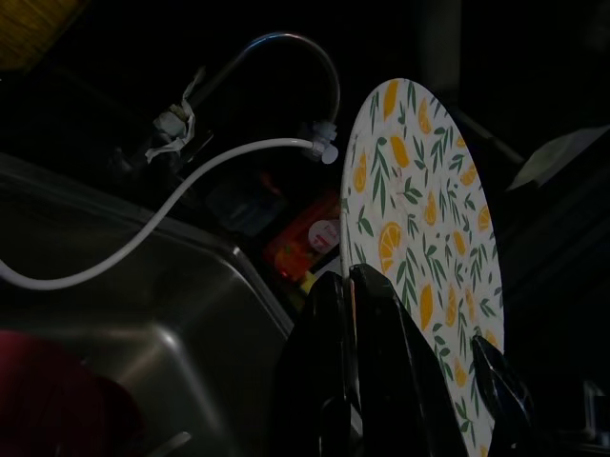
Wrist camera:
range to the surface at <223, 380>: 62.7 cm
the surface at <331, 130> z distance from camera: 54.2 cm
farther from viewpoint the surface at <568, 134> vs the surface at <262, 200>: the surface at <262, 200>
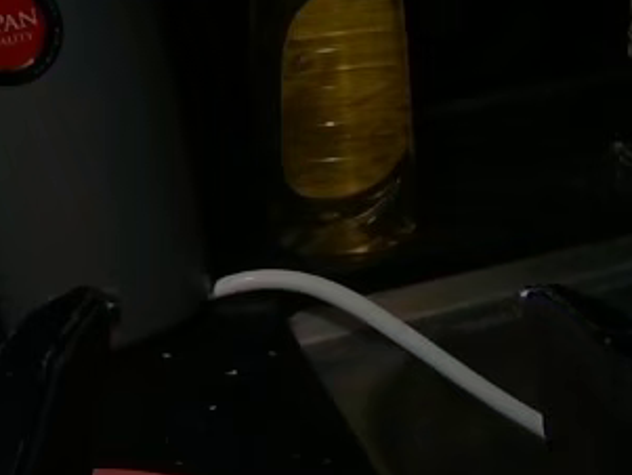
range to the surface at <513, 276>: 46.8 cm
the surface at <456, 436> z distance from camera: 44.4 cm
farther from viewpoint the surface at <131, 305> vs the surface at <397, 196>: the surface at <397, 196>
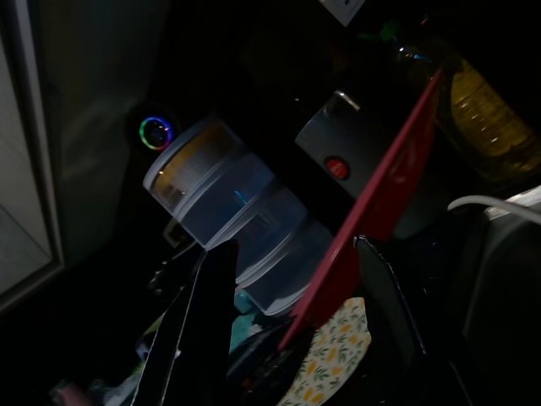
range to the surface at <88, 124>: 74.1 cm
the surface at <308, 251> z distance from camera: 67.3 cm
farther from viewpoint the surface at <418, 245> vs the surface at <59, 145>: the surface at <59, 145>
